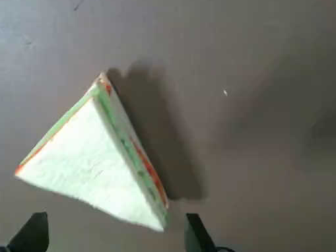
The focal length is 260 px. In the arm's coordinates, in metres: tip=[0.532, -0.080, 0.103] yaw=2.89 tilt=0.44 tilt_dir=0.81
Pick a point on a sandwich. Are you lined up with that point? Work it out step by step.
Sandwich: at (99, 161)
Going straight down, the gripper lands at: (140, 153)
Offset right in the image ≈ -0.030 m
Offset up in the image ≈ 0.001 m
Image right, in the arm's axes = (cos(yaw), sin(yaw)) = (cos(2.89), sin(2.89)) = (-0.969, 0.249)
Image up, in the arm's axes = (-sin(yaw), cos(yaw)) = (-0.249, -0.969)
Move = offset right × image right + offset up × image up = -0.030 × (-0.969, 0.249) + 0.001 × (-0.249, -0.969) = (0.029, -0.008) m
New position = tip + move = (0.532, -0.080) + (0.029, -0.008) = (0.561, -0.088) m
Distance to move = √(0.029² + (-0.008)²) = 0.030 m
Lined up (within 0.02 m)? 0.030 ≥ 0.02, so no
